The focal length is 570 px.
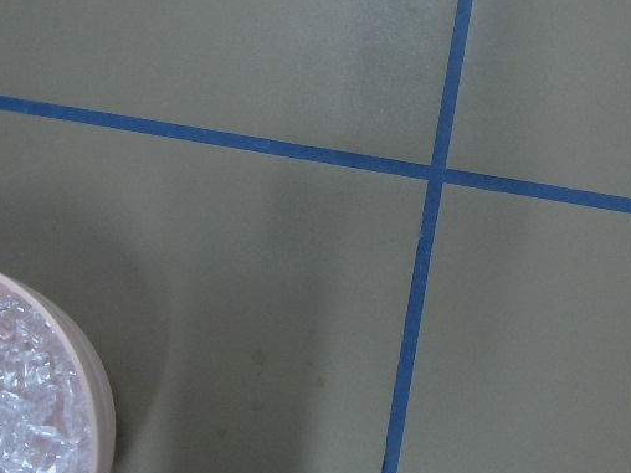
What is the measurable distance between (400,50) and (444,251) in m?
0.143

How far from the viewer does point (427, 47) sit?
39.5 centimetres

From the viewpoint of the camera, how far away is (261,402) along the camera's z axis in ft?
1.230

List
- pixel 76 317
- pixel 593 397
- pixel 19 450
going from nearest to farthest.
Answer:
pixel 19 450
pixel 593 397
pixel 76 317

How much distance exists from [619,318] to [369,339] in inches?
6.41

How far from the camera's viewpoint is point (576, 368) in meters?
0.364

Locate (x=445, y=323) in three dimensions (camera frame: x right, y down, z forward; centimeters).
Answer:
(8.5, 5.7, 37.3)

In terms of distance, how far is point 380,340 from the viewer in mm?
374

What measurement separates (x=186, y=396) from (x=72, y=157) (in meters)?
0.181

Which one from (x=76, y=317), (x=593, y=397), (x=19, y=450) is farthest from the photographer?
(x=76, y=317)

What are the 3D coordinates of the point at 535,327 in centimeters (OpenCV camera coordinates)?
(14.3, 5.9, 36.8)

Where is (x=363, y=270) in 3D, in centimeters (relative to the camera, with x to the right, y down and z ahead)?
(3.2, 2.2, 38.0)

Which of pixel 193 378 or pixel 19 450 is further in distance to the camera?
pixel 193 378

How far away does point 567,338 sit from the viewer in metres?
0.366

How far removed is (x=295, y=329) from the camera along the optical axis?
1.243 ft

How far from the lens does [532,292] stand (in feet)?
1.217

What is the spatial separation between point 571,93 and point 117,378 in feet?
1.178

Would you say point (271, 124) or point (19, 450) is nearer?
point (19, 450)

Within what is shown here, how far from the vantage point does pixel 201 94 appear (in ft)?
1.318

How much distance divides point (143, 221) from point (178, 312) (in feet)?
0.217

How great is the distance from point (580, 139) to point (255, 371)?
0.267 metres

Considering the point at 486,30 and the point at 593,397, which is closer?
the point at 593,397

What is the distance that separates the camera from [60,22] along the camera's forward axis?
0.415 metres
